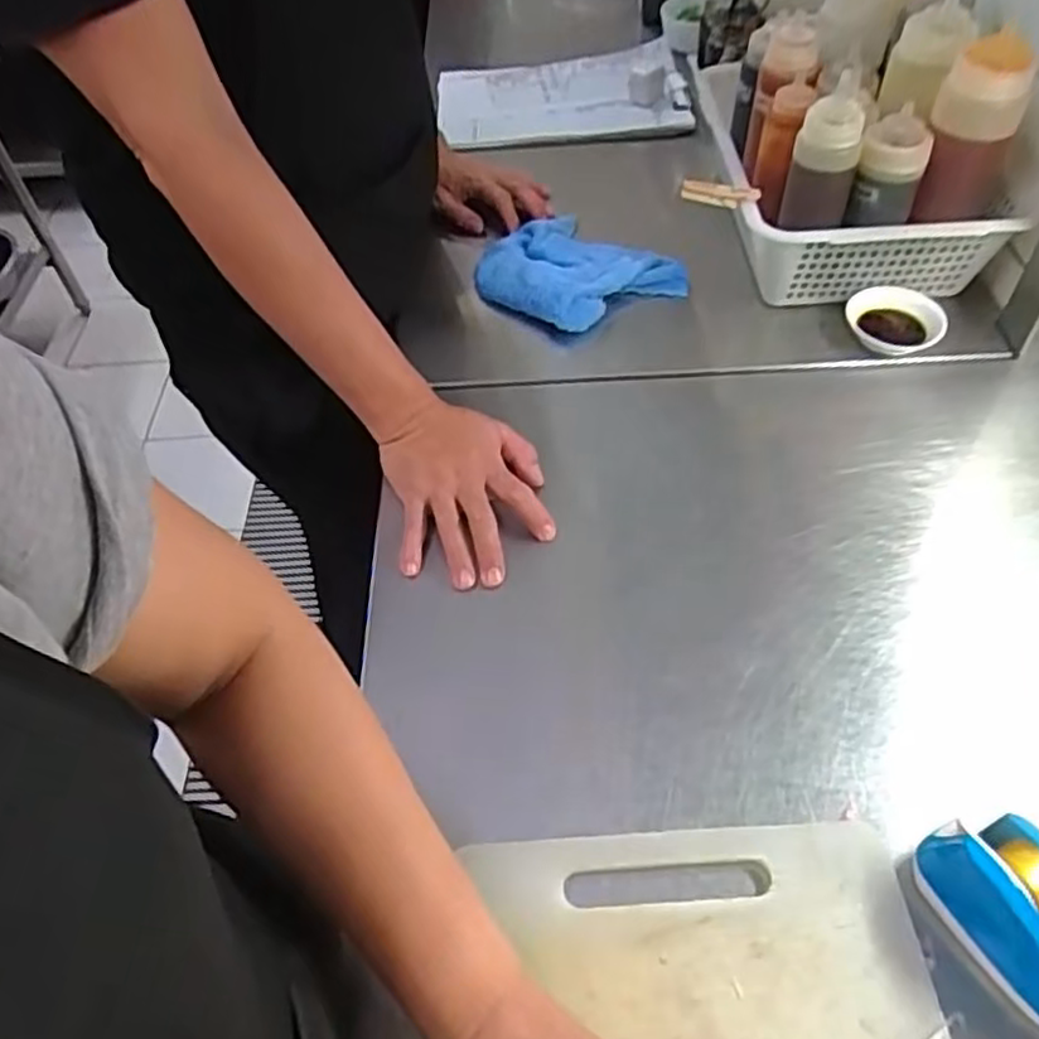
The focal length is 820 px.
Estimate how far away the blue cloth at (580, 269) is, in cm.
84.7
